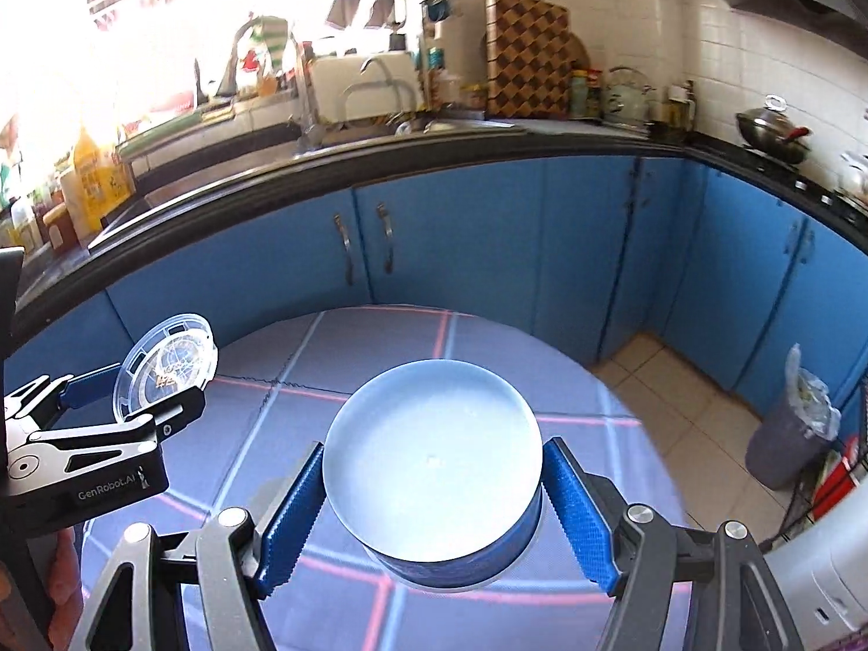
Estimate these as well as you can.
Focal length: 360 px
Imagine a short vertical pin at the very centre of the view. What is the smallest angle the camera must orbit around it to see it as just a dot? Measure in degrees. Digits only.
52
